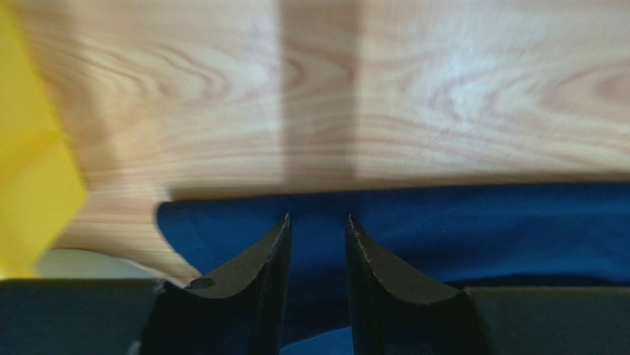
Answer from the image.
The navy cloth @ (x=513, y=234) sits 91 mm from the gripper's fingertips.
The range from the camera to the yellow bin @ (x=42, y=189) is 132 mm.
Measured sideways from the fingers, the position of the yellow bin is 115 mm left.
